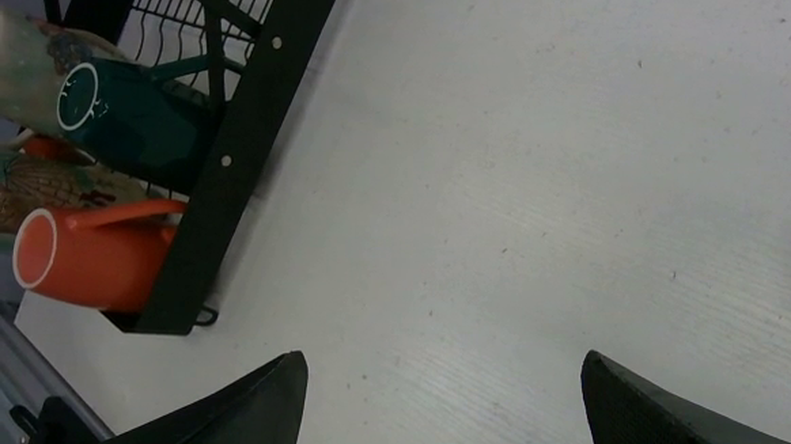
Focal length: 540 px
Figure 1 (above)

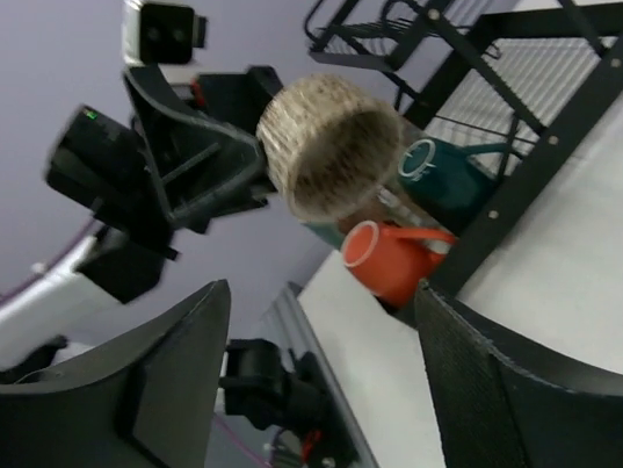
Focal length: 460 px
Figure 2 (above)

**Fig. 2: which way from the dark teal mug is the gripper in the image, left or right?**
Left

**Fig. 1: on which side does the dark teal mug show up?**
Left

